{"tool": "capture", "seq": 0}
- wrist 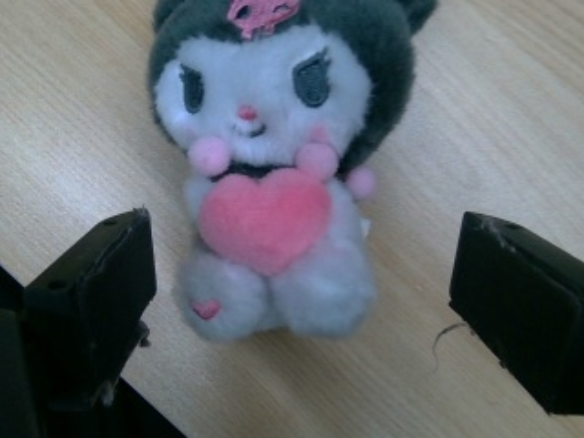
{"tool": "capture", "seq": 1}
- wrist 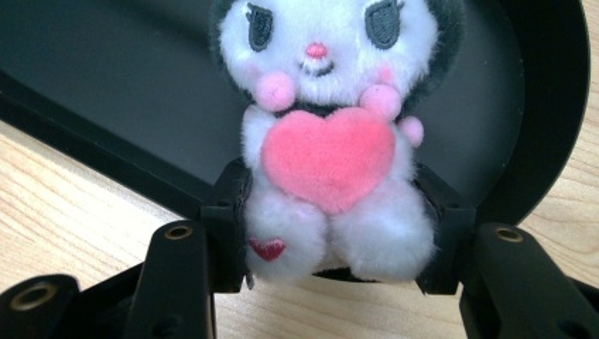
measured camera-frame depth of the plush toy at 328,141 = 6.3 cm
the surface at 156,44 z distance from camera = 13.4 cm
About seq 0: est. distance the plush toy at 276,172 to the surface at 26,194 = 9.9 cm
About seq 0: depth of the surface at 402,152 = 14.4 cm
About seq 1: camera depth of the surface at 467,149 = 13.1 cm
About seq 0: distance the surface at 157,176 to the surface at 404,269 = 9.4 cm
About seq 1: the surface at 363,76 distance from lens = 6.7 cm
